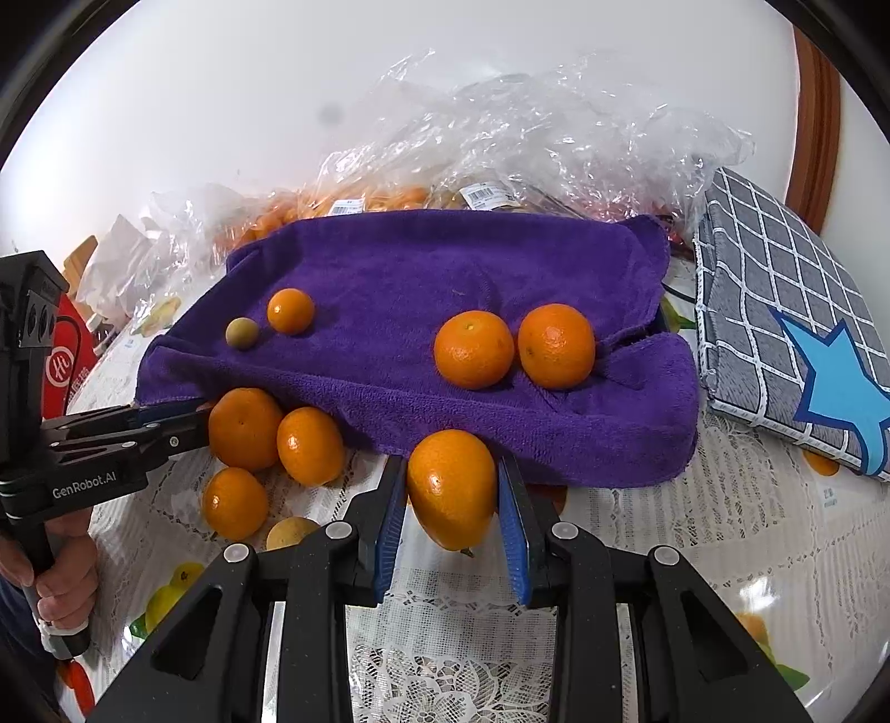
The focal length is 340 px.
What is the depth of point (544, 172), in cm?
28.6
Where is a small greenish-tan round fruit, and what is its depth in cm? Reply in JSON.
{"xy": [242, 332], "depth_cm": 20.9}
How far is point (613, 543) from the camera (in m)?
0.116
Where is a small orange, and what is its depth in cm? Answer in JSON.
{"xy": [557, 345], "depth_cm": 14.7}
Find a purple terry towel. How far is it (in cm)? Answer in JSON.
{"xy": [384, 280], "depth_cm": 25.9}
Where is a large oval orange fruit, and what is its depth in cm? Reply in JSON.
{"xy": [452, 478], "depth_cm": 10.3}
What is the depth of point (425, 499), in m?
0.103
